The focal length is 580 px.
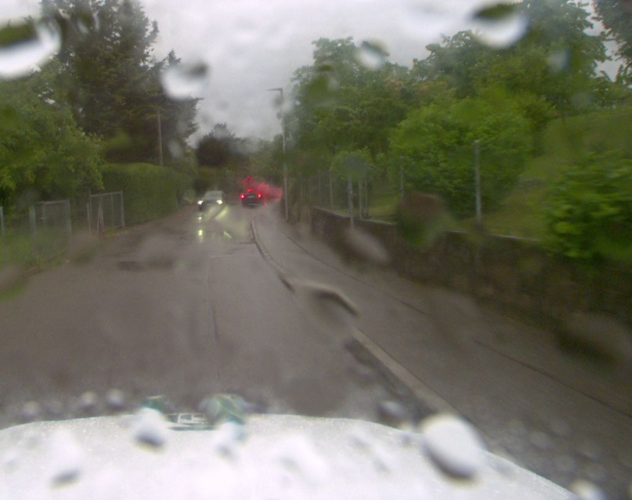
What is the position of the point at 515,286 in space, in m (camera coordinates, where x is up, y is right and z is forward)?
(-0.33, 1.92, 6.58)

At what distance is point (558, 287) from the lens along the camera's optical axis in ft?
19.4

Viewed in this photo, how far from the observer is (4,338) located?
5.63 meters

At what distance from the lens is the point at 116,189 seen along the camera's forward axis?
22.3m

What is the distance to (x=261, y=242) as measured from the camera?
15.6 metres

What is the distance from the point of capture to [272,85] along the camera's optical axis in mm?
25468

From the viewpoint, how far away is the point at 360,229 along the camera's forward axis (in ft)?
39.3

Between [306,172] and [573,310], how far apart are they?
1534 cm

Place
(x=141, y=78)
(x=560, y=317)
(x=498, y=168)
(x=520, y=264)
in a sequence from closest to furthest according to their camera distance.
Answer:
(x=560, y=317) < (x=520, y=264) < (x=498, y=168) < (x=141, y=78)

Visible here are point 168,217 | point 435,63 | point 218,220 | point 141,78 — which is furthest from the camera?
point 141,78

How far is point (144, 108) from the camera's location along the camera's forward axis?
37.9 meters

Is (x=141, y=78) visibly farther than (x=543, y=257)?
Yes

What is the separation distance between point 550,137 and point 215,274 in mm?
11792

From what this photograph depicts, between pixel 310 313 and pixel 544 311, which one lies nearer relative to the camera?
pixel 544 311

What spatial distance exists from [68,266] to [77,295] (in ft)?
10.7

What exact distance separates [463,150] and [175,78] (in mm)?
36281

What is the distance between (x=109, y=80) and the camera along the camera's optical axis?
35097mm

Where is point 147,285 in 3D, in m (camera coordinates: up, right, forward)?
(-0.59, -2.75, 9.09)

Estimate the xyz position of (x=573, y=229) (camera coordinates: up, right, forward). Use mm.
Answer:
(198, 2018, 5355)

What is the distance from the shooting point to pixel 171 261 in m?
12.4

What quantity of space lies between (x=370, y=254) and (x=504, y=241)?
472 cm

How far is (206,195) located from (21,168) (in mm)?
28452

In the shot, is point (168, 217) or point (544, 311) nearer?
point (544, 311)
